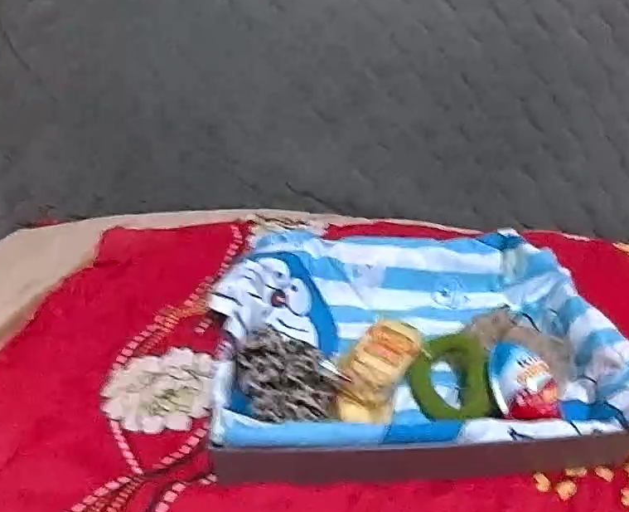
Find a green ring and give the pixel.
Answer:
(447, 379)

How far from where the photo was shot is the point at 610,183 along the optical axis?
2.293ft

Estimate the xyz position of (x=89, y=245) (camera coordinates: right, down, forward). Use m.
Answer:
(-0.289, -0.027, 0.622)

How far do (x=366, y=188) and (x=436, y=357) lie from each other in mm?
369

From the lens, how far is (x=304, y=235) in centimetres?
52.2

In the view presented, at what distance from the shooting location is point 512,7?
24.94 inches

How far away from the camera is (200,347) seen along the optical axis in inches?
16.41

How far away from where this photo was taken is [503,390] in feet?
1.085

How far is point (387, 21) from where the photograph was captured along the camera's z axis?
653 mm

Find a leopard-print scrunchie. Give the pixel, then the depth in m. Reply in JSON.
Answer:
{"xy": [282, 379], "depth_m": 0.351}

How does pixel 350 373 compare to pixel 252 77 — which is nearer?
pixel 350 373

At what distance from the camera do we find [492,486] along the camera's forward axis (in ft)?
0.977

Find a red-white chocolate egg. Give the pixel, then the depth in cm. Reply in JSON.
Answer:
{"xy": [530, 383], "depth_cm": 32.0}

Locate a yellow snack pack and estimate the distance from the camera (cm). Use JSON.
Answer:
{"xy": [381, 358], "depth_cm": 33.8}

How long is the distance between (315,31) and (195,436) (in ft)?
1.796

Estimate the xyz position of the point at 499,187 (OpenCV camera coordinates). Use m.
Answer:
(0.264, -0.108, 0.713)

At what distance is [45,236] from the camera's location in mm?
668

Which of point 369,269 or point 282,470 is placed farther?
point 369,269

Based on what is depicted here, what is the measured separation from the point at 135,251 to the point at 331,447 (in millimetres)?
391

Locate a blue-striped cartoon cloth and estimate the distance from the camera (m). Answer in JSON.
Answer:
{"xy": [394, 275], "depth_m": 0.495}

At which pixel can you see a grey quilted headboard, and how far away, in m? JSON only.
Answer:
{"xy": [435, 51], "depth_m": 0.662}

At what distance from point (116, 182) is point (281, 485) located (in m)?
0.566

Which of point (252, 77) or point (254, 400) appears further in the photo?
point (252, 77)
